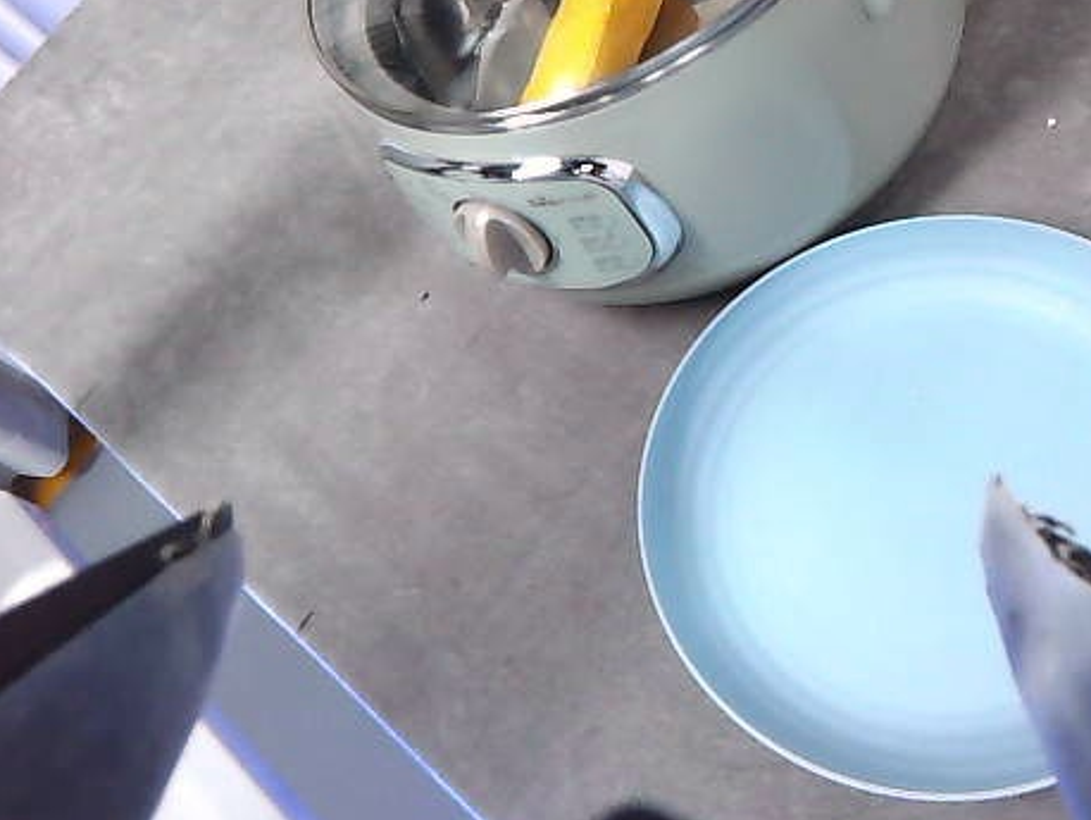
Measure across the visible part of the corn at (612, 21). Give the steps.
True size ≈ 4.2 cm
Edge pixels: (557, 2), (652, 36)
Size in the image = √((652 - 557)² + (36 - 2)²) = 101 px
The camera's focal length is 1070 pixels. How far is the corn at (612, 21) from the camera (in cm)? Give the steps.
Depth = focal length × true size / size in the image = 1070 × 4.2 / 101 = 44.5 cm
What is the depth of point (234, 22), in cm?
70.2
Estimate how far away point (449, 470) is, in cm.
45.9
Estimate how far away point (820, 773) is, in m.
0.322
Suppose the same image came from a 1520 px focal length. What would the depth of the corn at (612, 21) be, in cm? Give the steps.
Depth = focal length × true size / size in the image = 1520 × 4.2 / 101 = 63.2 cm
